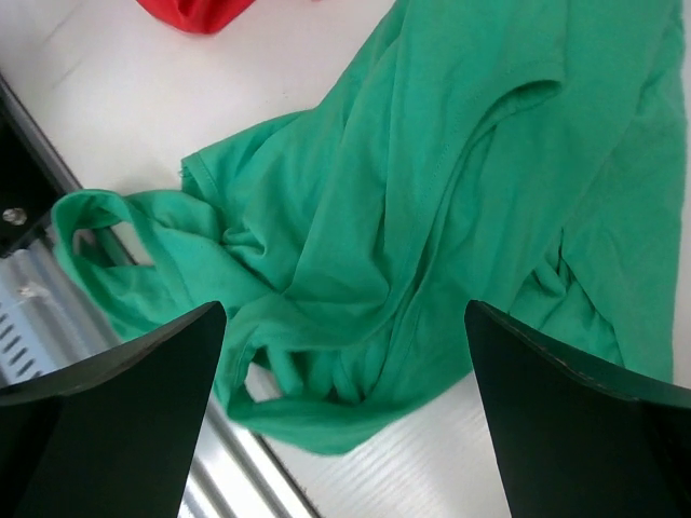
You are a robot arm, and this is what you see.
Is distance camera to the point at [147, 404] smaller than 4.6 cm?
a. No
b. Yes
a
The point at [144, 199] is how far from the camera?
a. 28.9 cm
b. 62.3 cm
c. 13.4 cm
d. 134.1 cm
a
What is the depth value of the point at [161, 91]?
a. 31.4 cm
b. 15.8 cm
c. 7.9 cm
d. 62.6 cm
a
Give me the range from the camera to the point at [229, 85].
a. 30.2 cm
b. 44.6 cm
a
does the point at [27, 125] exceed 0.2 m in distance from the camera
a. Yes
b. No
a
